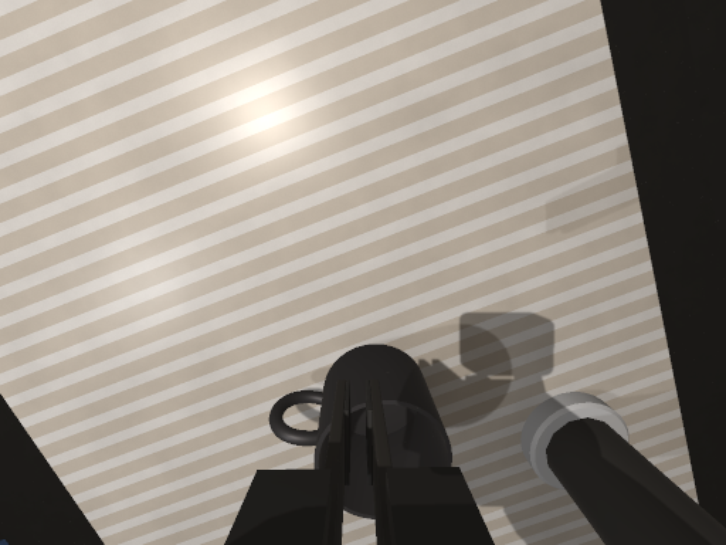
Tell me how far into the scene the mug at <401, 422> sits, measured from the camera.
About 31.4 cm from the camera.
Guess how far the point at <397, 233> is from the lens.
About 28.1 cm from the camera.
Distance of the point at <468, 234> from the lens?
Estimated at 28.3 cm.
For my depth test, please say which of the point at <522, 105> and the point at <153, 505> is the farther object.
The more distant is the point at <153, 505>.
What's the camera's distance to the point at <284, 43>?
It's roughly 24.9 cm from the lens.
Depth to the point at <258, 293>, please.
Roughly 28.7 cm.
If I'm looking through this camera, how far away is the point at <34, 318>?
Roughly 28.5 cm.
